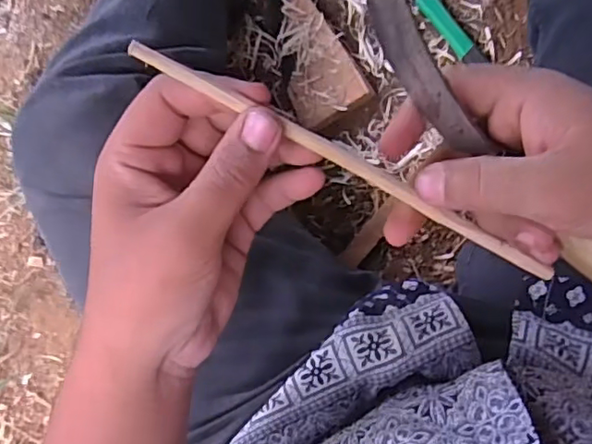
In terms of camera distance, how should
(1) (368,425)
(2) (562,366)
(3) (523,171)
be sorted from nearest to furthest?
(3) (523,171) < (1) (368,425) < (2) (562,366)

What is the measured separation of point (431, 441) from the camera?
263mm

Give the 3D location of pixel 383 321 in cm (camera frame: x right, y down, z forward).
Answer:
(5.3, 6.1, 34.8)

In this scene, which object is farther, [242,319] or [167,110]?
[242,319]

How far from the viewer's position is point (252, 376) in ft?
1.294

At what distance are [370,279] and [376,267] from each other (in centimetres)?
13.3

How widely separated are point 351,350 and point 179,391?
109 millimetres

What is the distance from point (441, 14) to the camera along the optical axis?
0.651m

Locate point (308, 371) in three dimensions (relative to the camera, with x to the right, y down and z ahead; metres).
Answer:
(0.007, 0.090, 0.345)

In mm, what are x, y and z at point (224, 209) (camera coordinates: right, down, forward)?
(-29, -5, 242)

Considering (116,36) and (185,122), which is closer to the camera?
(185,122)

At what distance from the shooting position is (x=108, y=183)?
0.852 ft

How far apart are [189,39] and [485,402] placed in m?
0.442

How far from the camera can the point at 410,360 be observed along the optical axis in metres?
0.330

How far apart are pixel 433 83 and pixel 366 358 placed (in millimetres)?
164

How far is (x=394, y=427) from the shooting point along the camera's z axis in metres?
0.281

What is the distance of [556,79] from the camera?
25.2cm

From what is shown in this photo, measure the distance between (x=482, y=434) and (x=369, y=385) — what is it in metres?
0.093

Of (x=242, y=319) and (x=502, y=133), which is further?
(x=242, y=319)

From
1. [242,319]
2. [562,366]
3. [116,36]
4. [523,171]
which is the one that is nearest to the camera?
[523,171]

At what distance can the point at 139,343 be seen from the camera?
248 millimetres

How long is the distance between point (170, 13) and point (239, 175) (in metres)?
0.382

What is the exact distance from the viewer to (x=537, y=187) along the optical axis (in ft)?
0.768
